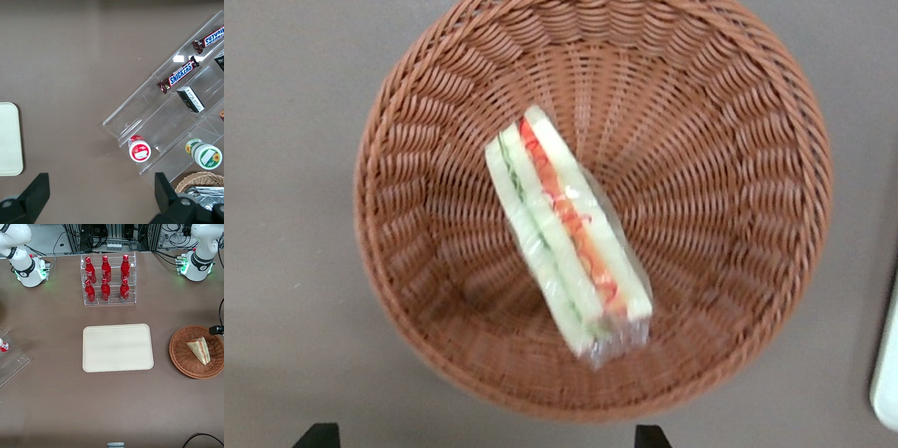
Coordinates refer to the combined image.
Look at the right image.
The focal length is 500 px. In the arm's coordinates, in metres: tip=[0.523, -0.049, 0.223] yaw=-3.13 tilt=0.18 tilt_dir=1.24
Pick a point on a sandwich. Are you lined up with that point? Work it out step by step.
Sandwich: pixel (568, 233)
Going straight down, the gripper lands at: (528, 245)
Offset right in the picture ~ 0.027 m
Offset up in the picture ~ 0.034 m
Picture right, in the arm's axes = (cos(yaw), sin(yaw)) = (cos(-3.13), sin(-3.13)) = (-1.000, -0.012)
Picture up, in the arm's axes = (-sin(yaw), cos(yaw)) = (0.012, -1.000)
Move = offset right * picture right + offset up * picture up = 0.027 * (-1.000, -0.012) + 0.034 * (0.012, -1.000) = (-0.027, -0.034) m
Target = tip + move = (0.523, -0.049) + (-0.027, -0.034) = (0.496, -0.083) m
Distance to move = sqrt((-0.027)**2 + (-0.034)**2) = 0.043 m
Lined up (within 0.02 m)? 0.043 >= 0.02, so no
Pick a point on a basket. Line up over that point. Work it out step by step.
Basket: pixel (680, 176)
Going straight down, the gripper lands at: (528, 245)
Offset right in the picture ~ 0.104 m
Offset up in the picture ~ 0.053 m
Picture right, in the arm's axes = (cos(yaw), sin(yaw)) = (cos(-3.13), sin(-3.13)) = (-1.000, -0.012)
Picture up, in the arm's axes = (-sin(yaw), cos(yaw)) = (0.012, -1.000)
Move = offset right * picture right + offset up * picture up = 0.104 * (-1.000, -0.012) + 0.053 * (0.012, -1.000) = (-0.103, -0.054) m
Target = tip + move = (0.523, -0.049) + (-0.103, -0.054) = (0.420, -0.103) m
Distance to move = sqrt((-0.103)**2 + (-0.054)**2) = 0.116 m
Lined up already (within 0.02 m)? 0.116 >= 0.02, so no
